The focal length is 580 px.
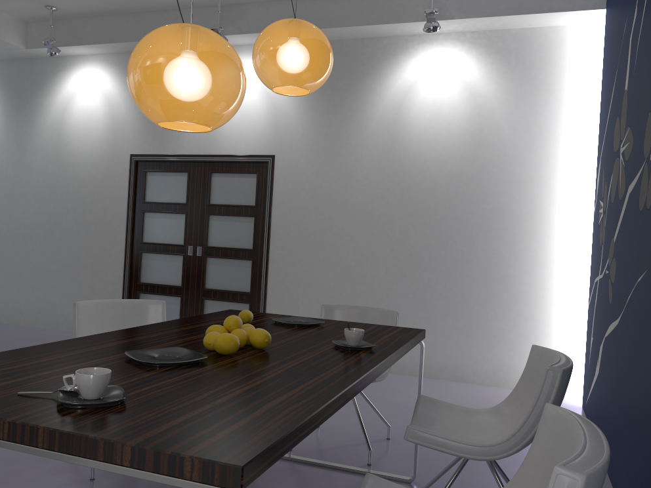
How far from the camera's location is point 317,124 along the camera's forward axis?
5.78m

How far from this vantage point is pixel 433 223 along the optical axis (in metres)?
5.39

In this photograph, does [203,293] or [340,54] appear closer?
[340,54]

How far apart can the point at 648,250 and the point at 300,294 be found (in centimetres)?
371

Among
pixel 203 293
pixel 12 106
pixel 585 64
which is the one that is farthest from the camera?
pixel 12 106

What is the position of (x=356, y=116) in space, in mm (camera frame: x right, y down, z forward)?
(296, -1239, 5655)

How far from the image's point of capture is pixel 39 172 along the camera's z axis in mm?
6914

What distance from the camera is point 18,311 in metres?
6.98

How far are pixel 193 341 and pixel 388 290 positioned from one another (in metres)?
3.44

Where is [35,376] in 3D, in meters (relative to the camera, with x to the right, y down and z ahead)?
(-0.80, 0.36, 1.60)

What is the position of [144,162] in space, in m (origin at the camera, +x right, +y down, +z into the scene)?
(-2.01, -0.91, 6.46)

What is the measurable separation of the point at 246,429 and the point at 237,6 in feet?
17.5

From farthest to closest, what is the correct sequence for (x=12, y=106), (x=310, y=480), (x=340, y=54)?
(x=12, y=106) > (x=340, y=54) > (x=310, y=480)

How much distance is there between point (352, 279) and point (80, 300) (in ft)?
10.7

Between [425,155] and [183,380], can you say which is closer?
[183,380]

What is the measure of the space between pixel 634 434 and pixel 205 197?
4.69 m

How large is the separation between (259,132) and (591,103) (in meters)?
3.12

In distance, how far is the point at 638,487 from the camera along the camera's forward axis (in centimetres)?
244

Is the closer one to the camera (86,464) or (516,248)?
(86,464)

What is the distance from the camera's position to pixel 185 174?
20.7ft

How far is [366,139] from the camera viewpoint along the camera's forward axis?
562 cm

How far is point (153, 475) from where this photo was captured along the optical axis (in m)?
1.11

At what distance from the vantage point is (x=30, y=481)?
8.93 feet
